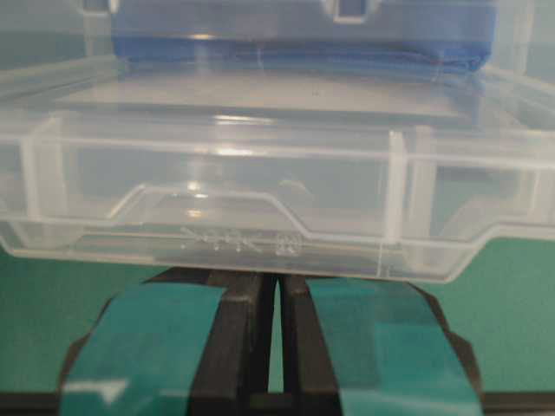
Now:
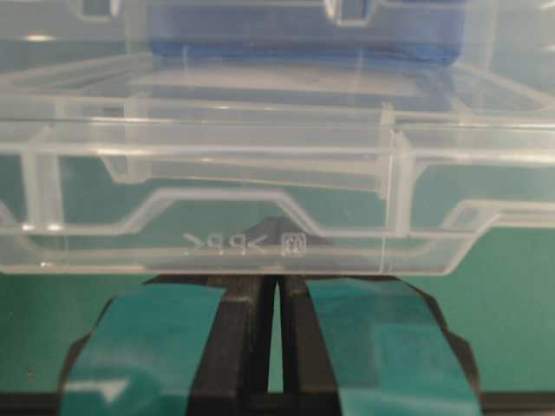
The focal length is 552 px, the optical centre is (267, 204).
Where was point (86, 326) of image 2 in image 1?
[51, 370]
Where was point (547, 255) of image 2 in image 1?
out of view
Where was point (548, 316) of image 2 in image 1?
out of view
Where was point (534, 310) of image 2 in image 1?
out of view
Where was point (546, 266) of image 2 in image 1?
out of view
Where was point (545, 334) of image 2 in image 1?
out of view
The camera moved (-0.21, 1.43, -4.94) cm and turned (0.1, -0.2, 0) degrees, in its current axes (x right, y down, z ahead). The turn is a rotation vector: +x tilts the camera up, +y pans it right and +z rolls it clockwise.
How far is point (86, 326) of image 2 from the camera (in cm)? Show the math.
In image 1: (51, 370)
Lens distortion: small
With the camera's turn undone = (51, 370) rotated by (-0.1, 0.2, 0) degrees = (53, 371)
Parallax in y = 371 - 326 = 45 px
Pixels from centre = 371 - 204 = 167 px
Depth = (focal length * move down - pixels from centre * move ahead) / parallax = (552 * 1.43 - 167 * (-4.94)) / 45 = (789.36 - (-824.98)) / 45 = 1614.34 / 45 = 35.9 cm
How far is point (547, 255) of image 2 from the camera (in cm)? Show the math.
In image 1: out of view, so can't triangulate
Depth by eye: about 31.4 cm
